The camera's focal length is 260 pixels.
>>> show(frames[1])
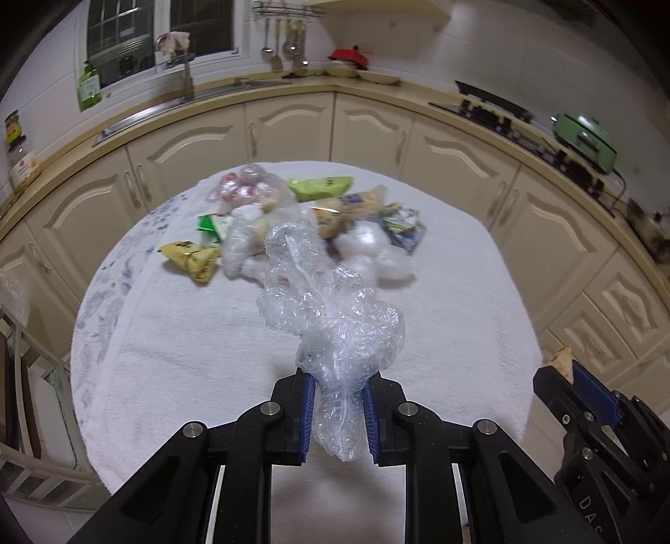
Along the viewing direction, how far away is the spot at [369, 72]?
About 108 cm.
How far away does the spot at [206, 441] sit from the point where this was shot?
About 6 cm.
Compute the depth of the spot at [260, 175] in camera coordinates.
About 33 cm.
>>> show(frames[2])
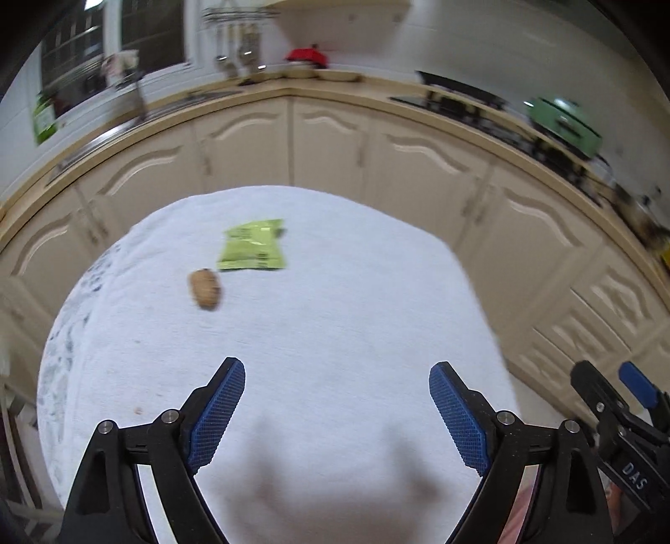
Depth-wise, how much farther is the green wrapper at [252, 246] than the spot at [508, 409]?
About 10 cm.
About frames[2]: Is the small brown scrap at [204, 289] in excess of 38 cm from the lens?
No.
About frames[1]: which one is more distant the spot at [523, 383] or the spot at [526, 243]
The spot at [526, 243].
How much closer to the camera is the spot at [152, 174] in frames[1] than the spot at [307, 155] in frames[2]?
33 cm.
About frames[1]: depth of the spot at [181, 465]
About 5 cm.
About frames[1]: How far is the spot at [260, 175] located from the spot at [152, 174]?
About 68 cm.
